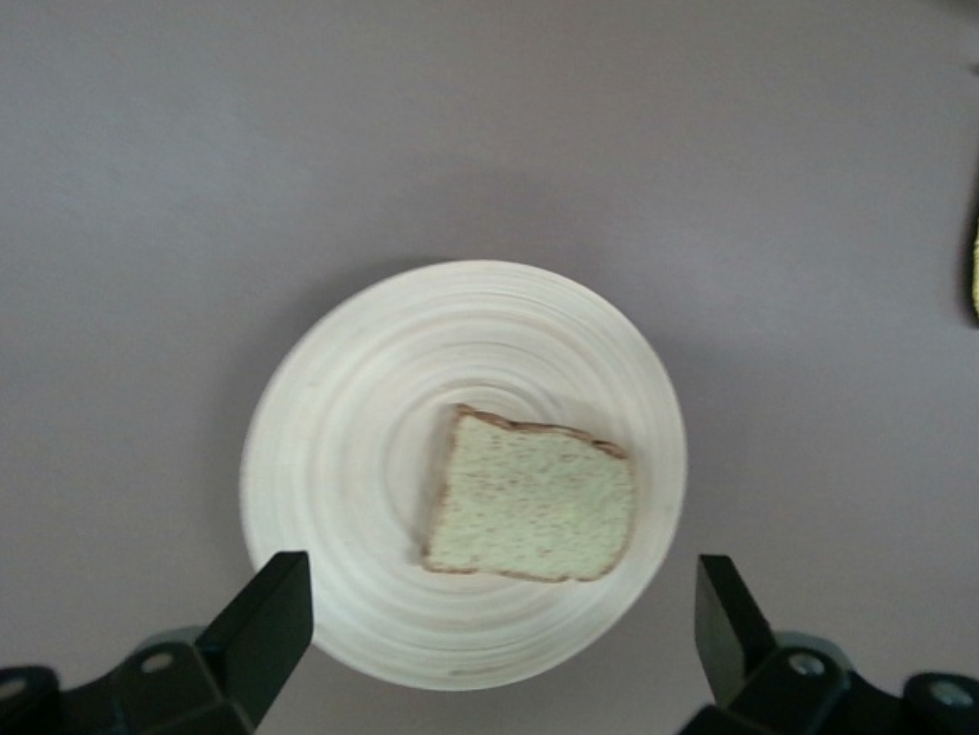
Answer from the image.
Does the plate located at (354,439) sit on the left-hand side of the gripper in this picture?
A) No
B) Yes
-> B)
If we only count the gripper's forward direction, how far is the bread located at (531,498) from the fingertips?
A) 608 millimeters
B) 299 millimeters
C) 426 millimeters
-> B)
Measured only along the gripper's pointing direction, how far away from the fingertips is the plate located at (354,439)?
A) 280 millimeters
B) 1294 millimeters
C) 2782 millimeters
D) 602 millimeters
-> A)
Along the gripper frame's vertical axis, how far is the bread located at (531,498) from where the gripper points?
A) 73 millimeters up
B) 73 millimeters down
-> B)
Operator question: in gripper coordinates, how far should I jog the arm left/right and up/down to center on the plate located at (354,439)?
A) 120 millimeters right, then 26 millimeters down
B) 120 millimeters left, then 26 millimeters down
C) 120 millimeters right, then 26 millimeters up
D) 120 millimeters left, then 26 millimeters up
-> B)
